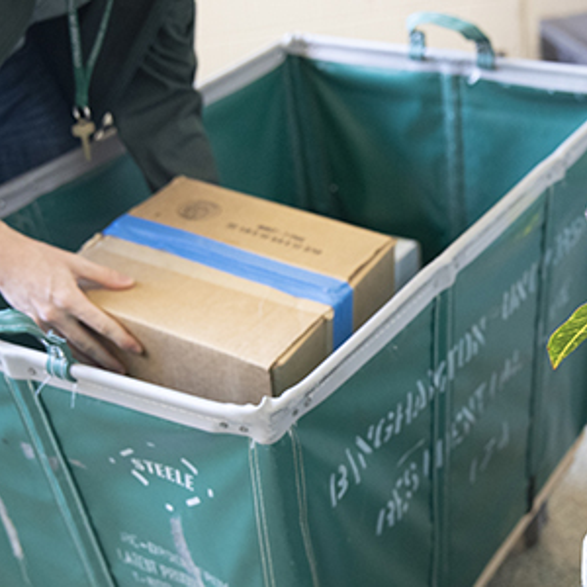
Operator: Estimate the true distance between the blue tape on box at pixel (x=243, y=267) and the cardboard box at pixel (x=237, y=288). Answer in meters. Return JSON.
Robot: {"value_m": 0.059}
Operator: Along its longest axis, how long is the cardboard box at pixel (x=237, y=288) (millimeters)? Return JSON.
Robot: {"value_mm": 343}
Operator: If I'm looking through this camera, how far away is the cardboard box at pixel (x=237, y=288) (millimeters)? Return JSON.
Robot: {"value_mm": 1534}
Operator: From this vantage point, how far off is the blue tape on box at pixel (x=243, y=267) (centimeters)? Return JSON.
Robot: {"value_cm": 158.7}
